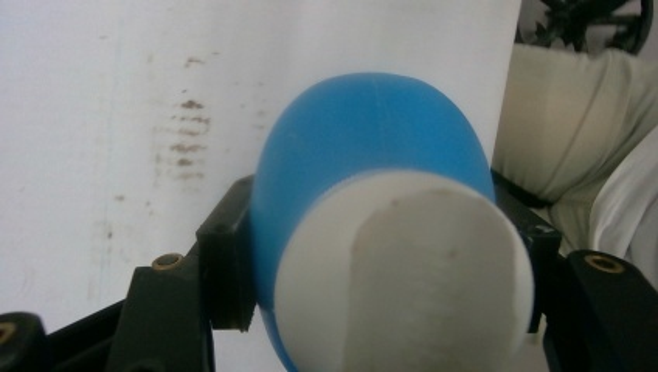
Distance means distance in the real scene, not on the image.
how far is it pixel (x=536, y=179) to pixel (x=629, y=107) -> 114 millimeters.
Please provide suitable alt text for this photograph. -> A black gripper holds a blue object with a round white end above a marked white surface.
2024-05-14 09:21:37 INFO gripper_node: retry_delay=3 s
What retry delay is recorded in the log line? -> 3 s
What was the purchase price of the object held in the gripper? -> The photo cannot show its price.
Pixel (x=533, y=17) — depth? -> 706 millimeters.
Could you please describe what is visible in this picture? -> A rounded blue and white object is held between black gripper fingers over a white surface with brownish marks, with beige and white fabric visible at the right.
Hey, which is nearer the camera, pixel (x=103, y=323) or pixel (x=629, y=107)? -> Pixel (x=103, y=323).
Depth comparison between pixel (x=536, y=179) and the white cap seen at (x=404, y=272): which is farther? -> Pixel (x=536, y=179).
